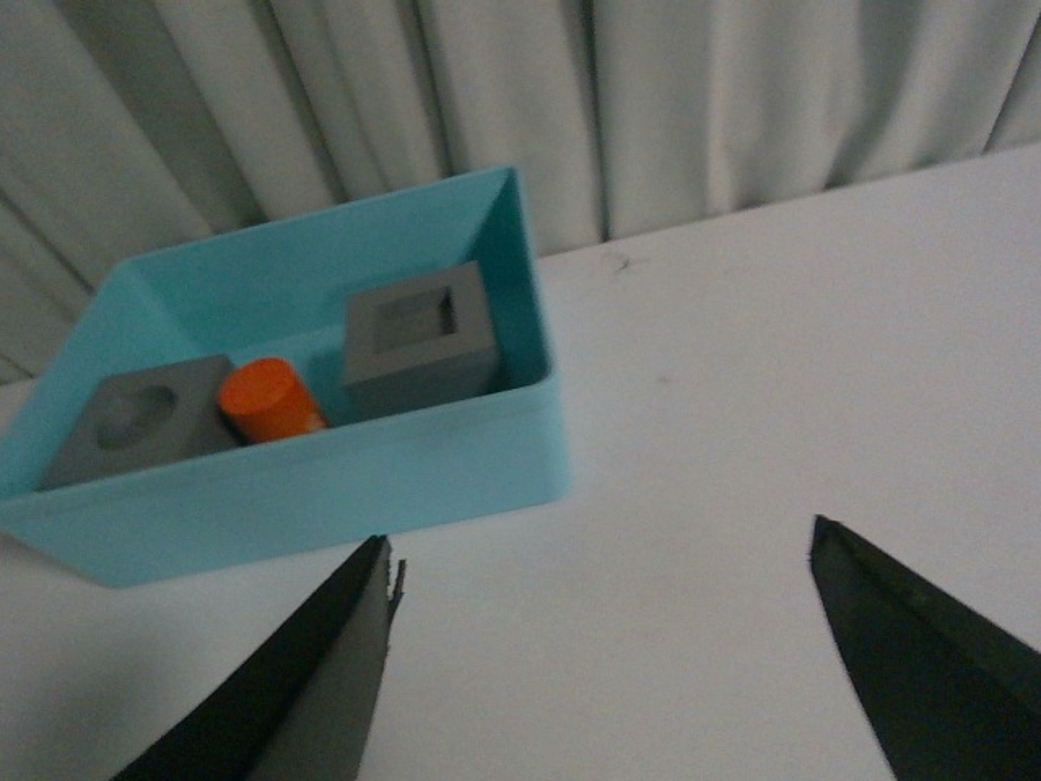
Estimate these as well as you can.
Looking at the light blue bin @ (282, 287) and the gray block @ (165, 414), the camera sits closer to the gray block.
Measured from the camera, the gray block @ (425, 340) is 15.1 in away.
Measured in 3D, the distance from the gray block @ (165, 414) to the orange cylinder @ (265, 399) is 3.1 in.
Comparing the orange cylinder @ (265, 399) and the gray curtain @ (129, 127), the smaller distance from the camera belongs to the orange cylinder.
